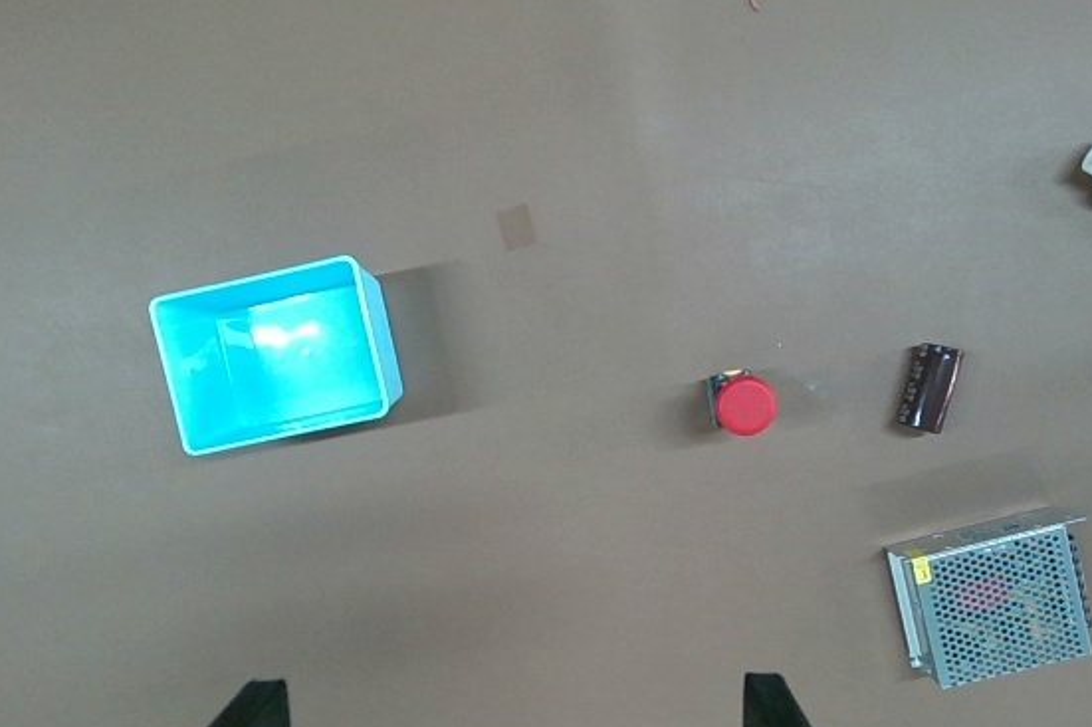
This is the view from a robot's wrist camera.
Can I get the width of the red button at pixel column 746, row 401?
roughly 38 millimeters
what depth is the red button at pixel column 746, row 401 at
The camera is 492 millimeters from the red button at pixel column 746, row 401.
